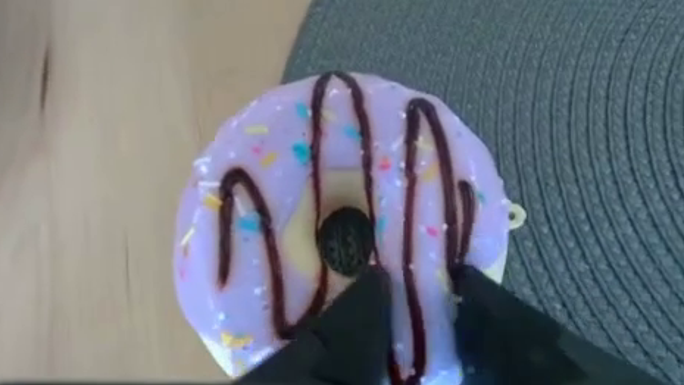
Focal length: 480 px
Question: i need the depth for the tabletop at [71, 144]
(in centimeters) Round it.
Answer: about 16 cm

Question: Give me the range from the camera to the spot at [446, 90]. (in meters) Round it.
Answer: about 0.14 m

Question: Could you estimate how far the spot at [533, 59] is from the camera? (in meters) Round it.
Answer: about 0.14 m

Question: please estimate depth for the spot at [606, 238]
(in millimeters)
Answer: about 121 mm

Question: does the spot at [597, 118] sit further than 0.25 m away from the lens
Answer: nope

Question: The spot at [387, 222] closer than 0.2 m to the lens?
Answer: yep

